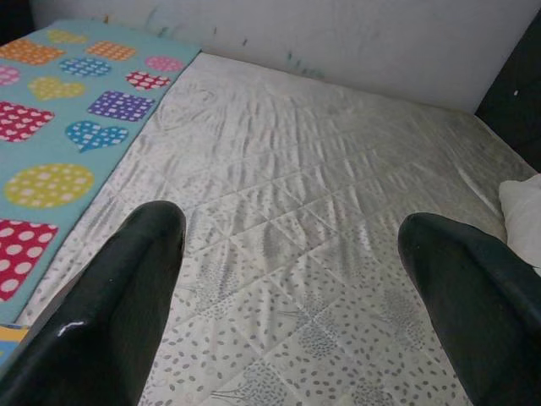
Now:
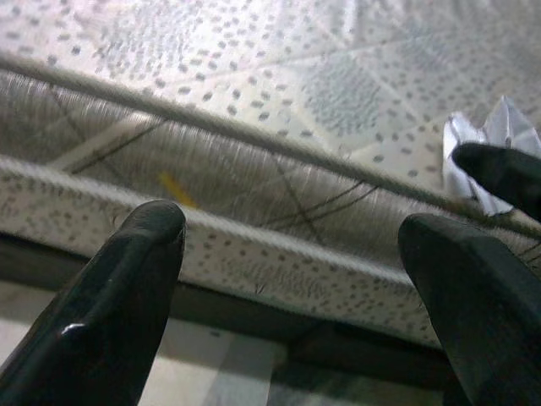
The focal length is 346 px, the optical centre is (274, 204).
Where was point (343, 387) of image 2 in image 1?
out of view
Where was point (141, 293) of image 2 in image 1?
on the gripper
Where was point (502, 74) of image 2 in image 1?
[379, 334]
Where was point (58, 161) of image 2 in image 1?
out of view
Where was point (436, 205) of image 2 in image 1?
out of view
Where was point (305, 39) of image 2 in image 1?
[231, 356]
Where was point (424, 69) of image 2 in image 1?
[320, 356]
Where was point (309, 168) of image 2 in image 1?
out of view
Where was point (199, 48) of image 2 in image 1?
[155, 400]
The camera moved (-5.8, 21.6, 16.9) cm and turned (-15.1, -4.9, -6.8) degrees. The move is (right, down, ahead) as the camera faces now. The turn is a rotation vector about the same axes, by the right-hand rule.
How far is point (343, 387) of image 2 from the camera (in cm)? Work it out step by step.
In image 1: out of view, so can't triangulate
Depth by eye ≈ 55.6 cm
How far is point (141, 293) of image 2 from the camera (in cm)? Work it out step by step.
In image 1: it moves with the camera, so can't triangulate
Depth by eye ≈ 6.7 cm
